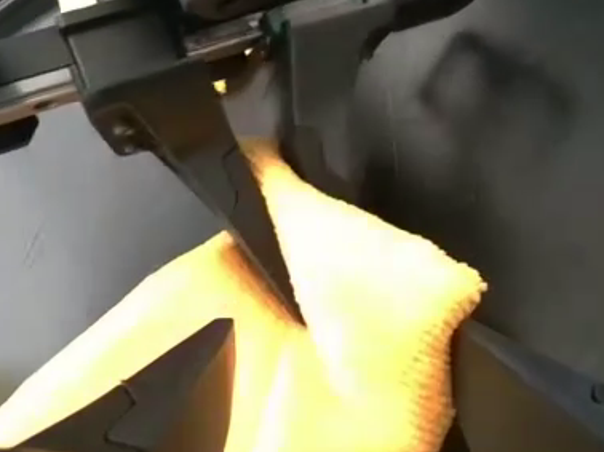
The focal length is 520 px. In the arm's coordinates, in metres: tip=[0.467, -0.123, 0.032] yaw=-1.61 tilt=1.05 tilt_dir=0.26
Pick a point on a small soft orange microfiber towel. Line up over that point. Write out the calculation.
Small soft orange microfiber towel: at (337, 329)
Where the gripper would land: (359, 360)
Offset right in the picture ≈ -0.004 m
Offset up in the picture ≈ 0.008 m
Picture right, in the arm's axes = (cos(yaw), sin(yaw)) = (cos(-1.61), sin(-1.61)) = (-0.039, -0.999)
Picture up, in the arm's axes = (-sin(yaw), cos(yaw)) = (0.999, -0.039)
Move = offset right × picture right + offset up × picture up = -0.004 × (-0.039, -0.999) + 0.008 × (0.999, -0.039) = (0.008, 0.004) m
New position = tip + move = (0.467, -0.123) + (0.008, 0.004) = (0.475, -0.119) m
Length of the move = √(0.008² + 0.004²) = 0.009 m
Lined up before moving (within 0.02 m)? 0.009 < 0.02, so yes
